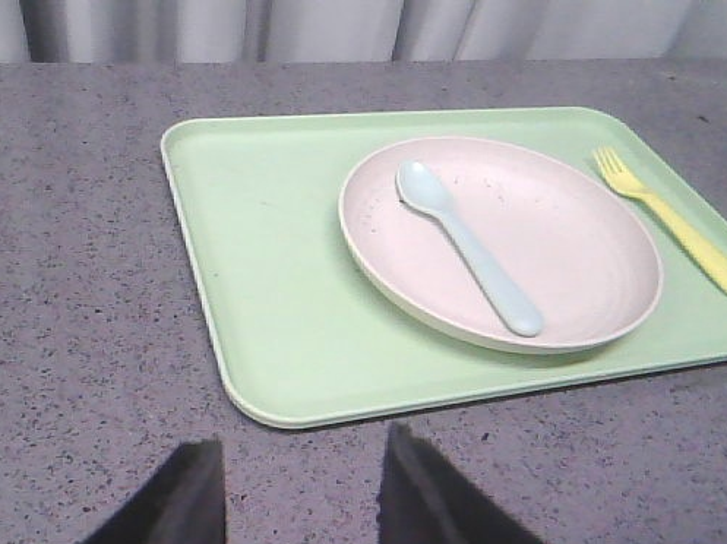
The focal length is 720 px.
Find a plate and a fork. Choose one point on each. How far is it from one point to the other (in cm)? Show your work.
Plate: pixel (562, 234), depth ≈ 48.1 cm
Fork: pixel (705, 255), depth ≈ 48.4 cm
Difference across the image ≈ 9.7 cm
Depth difference = 48.4 − 48.1 = 0.3 cm
Distance = √(difference across the image² + depth difference²) = √(9.7² + 0.3²) = 9.7 cm
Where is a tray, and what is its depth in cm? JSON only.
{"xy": [316, 350], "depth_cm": 38.8}
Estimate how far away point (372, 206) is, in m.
0.472
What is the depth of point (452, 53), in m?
0.669
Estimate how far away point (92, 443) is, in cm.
33.2
